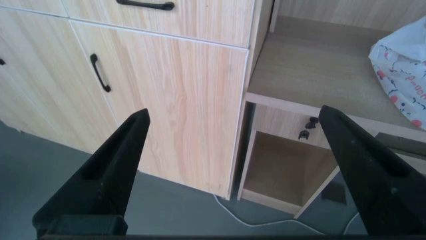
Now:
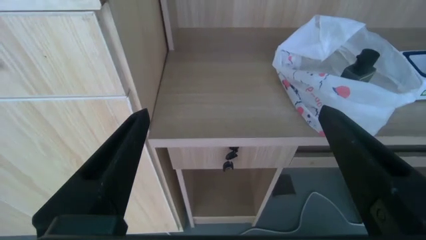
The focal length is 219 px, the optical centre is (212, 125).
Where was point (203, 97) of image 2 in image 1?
[296, 72]
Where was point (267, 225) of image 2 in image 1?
[310, 224]
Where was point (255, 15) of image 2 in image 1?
[357, 13]
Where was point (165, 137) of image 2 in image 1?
[260, 94]
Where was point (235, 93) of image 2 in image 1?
[325, 75]
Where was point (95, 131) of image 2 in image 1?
[210, 75]
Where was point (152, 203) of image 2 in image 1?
[218, 159]
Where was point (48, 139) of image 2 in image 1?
[172, 74]
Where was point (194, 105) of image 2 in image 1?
[287, 76]
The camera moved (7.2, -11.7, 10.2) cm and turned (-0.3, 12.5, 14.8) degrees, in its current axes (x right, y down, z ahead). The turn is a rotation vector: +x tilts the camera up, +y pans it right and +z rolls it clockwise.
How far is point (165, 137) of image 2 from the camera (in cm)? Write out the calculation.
In image 1: (260, 94)
Lens distortion: small
Corrected for the turn = (260, 94) rotated by (0.3, -12.5, -14.8) degrees = (203, 88)
Disparity in y = 88 − 137 = -49 px
Pixels from centre = 88 − 125 = -37 px
Depth = (focal length × move down − pixels from centre × move ahead) / disparity = (219 × (-11.7) − (-37) × 10.2) / (-49) = (-2562.3 − (-377.4)) / (-49) = -2184.9 / (-49) = 44.6 cm
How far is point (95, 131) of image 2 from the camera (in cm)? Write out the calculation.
In image 1: (210, 75)
Lens distortion: small
Corrected for the turn = (210, 75) rotated by (0.3, -12.5, -14.8) degrees = (148, 81)
Disparity in x = 148 − 95 = 53 px
Pixels from centre = 148 − 212 = -64 px
Depth = (focal length × move right − pixels from centre × move ahead) / disparity = (219 × 7.2 − (-64) × 10.2) / 53 = (1576.8 − (-652.8)) / 53 = 2229.6 / 53 = 42.1 cm
